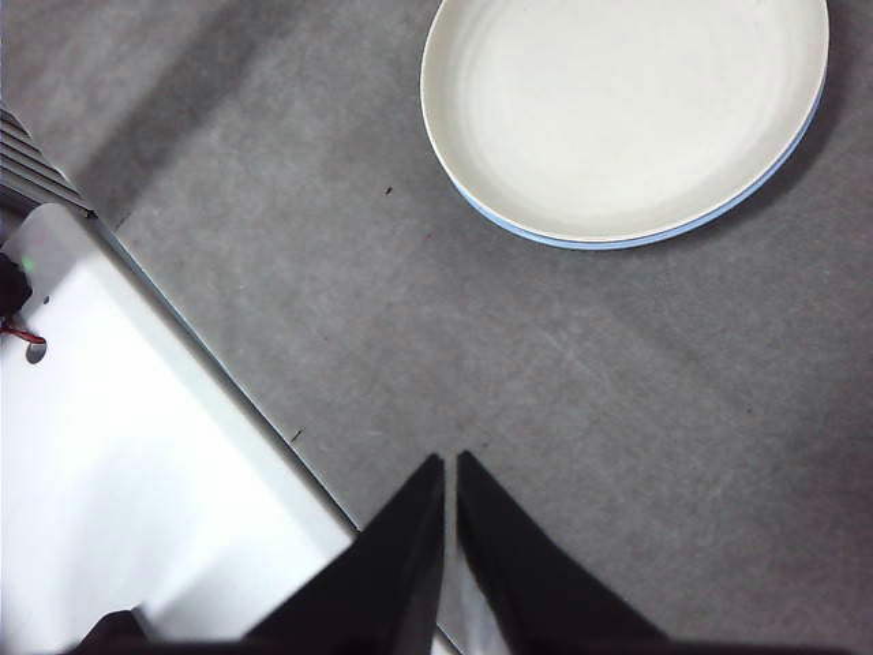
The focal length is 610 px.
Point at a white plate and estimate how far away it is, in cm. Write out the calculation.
Pixel: (626, 111)
Opposite edges: (424, 124), (808, 124)
Size in the image = 808 - 424 = 384 px
Physical size ≈ 18.9 cm
Depth = focal length × physical size / size in the image = 610 × 18.9 / 384 = 30.0 cm
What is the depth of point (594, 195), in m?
0.325
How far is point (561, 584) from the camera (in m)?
0.076
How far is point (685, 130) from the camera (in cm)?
31.8
